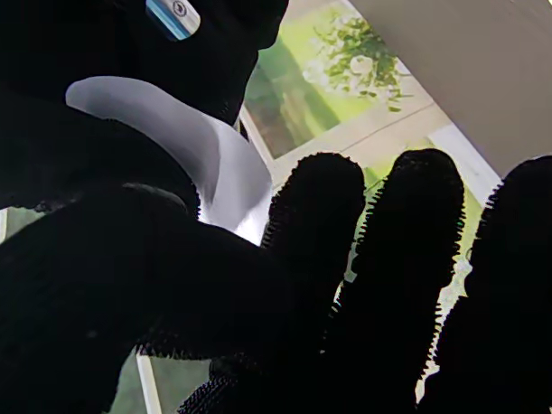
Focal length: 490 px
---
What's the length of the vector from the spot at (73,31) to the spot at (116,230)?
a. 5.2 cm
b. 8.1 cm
b

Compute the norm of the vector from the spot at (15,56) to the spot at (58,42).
1.2 cm.

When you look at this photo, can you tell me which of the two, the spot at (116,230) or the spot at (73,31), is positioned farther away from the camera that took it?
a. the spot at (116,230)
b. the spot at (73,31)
b

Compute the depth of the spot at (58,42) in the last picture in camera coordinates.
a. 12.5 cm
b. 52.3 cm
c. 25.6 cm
a

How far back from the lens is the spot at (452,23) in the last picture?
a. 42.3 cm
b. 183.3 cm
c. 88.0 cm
a

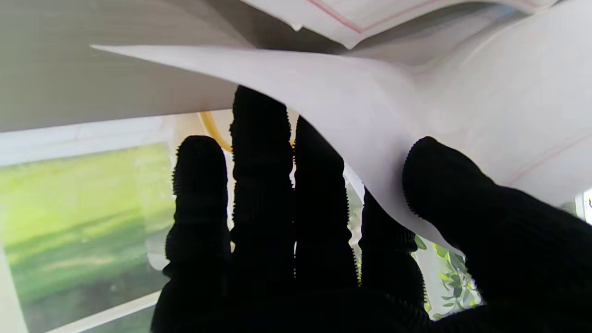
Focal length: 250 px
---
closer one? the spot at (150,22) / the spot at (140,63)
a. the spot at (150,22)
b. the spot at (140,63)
a

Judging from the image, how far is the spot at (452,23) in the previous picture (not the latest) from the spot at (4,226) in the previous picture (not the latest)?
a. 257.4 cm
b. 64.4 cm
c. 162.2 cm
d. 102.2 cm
b

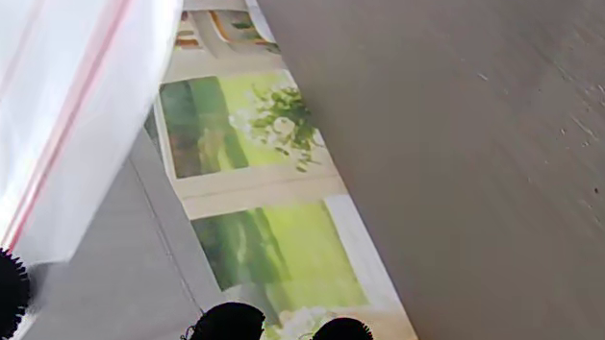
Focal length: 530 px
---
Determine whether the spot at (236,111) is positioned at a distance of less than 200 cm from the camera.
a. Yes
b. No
a

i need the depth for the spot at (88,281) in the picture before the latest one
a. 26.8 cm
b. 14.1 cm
a

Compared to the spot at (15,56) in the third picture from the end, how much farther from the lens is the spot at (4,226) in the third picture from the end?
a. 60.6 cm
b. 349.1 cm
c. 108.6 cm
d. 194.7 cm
a

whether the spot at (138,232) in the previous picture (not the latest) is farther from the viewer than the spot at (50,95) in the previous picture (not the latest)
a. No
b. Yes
b

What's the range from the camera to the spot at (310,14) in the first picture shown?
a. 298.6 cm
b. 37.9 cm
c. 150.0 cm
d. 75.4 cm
d

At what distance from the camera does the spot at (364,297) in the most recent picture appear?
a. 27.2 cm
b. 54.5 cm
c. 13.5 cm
b

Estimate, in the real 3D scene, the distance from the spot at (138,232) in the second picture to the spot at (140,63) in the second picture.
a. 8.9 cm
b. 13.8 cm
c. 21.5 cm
c

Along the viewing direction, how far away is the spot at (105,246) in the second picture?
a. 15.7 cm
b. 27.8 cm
b

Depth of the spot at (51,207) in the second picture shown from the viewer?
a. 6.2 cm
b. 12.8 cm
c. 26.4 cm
c

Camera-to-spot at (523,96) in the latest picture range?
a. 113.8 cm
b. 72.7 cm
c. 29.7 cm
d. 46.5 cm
c

